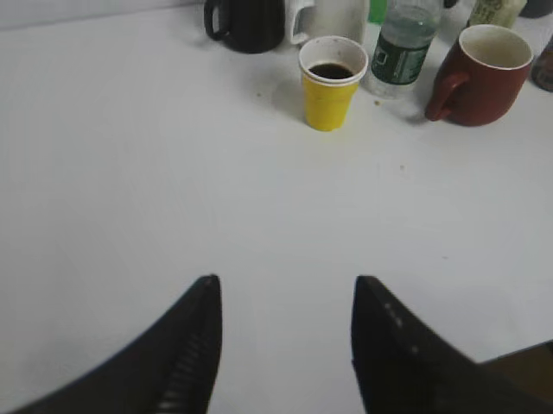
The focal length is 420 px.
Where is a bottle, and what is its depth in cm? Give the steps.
Pixel: (409, 28)
Opposite edges: (379, 39), (426, 52)
Size in pixels = √((426 - 379)² + (52 - 39)²) = 49 px
Actual size ≈ 5.4 cm
Depth = focal length · actual size / size in pixels = 420 · 5.4 / 49 = 46.3 cm
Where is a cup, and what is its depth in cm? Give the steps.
Pixel: (482, 73)
Opposite edges: (443, 61), (516, 97)
Size in pixels = √((516 - 443)² + (97 - 61)²) = 81 px
Actual size ≈ 8.8 cm
Depth = focal length · actual size / size in pixels = 420 · 8.8 / 81 = 45.6 cm
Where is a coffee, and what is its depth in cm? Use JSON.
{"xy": [331, 71], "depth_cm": 46.9}
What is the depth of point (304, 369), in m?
0.338
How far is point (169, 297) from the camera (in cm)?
10.3
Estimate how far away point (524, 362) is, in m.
0.347
